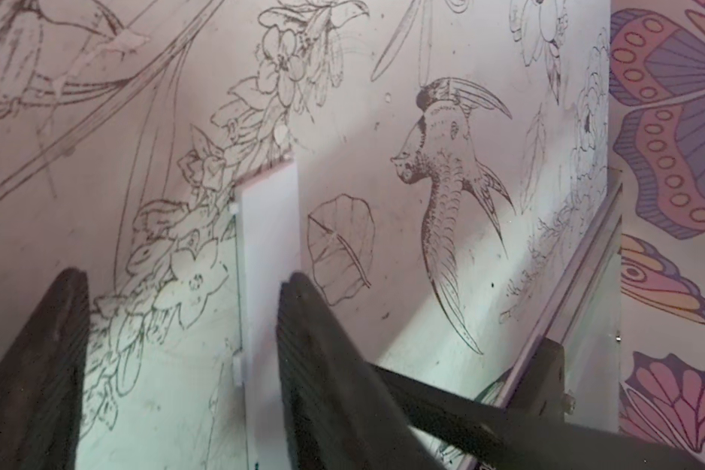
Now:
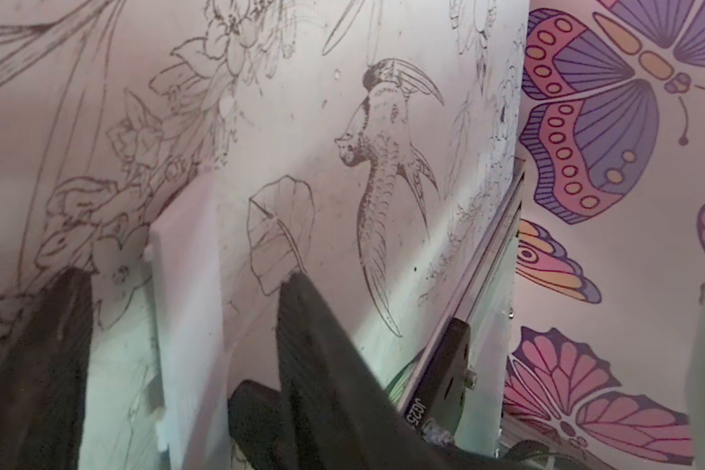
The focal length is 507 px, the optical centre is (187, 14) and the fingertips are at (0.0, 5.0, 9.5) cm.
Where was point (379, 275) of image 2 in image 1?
[450, 290]
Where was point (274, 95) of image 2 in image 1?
[326, 121]
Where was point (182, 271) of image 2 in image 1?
[247, 279]
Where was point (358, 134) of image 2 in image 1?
[416, 152]
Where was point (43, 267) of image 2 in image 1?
[133, 273]
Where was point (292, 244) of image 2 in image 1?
[354, 258]
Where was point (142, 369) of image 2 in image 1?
[218, 366]
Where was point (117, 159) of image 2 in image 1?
[187, 184]
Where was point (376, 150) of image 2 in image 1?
[436, 166]
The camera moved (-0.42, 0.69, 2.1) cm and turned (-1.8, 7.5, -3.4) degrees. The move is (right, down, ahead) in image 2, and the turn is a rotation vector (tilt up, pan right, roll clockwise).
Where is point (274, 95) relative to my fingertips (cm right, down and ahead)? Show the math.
Same point in image 1: (326, 121)
Lens distortion: small
With the camera's turn undone = (326, 121) rotated by (1.8, -7.5, 3.4) degrees = (250, 108)
Parallax in x = 250 - 274 = -24 px
Pixels from centre = 250 - 187 = 63 px
Depth = (focal length * move right - pixels from centre * move ahead) / parallax = (507 * (-0.42) - 63 * 2.1) / (-24) = (-212.94 - 132.3) / (-24) = -345.24 / (-24) = 14.4 cm
Right of the camera: about 2.5 cm
Down from the camera: about 2.1 cm
Offset = (right, down, depth) - fingertips = (2.5, 2.1, 14.4) - (0.0, 5.0, 9.5) = (2.5, -2.9, 4.9) cm
Between the fingers? no
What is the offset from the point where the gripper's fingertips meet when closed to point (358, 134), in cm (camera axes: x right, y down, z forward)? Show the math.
Same point in image 1: (416, 152)
Lens distortion: small
With the camera's turn undone = (416, 152) rotated by (1.8, -7.5, 3.4) degrees = (331, 140)
Parallax in x = 331 - 358 = -27 px
Pixels from centre = 331 - 187 = 144 px
Depth = (focal length * move right - pixels from centre * move ahead) / parallax = (507 * (-0.42) - 144 * 2.1) / (-27) = (-212.94 - 302.4) / (-27) = -515.34 / (-27) = 19.1 cm
Right of the camera: about 6.5 cm
Down from the camera: about 4.2 cm
Offset = (right, down, depth) - fingertips = (6.5, 4.2, 19.1) - (0.0, 5.0, 9.5) = (6.5, -0.8, 9.6) cm
Between the fingers? no
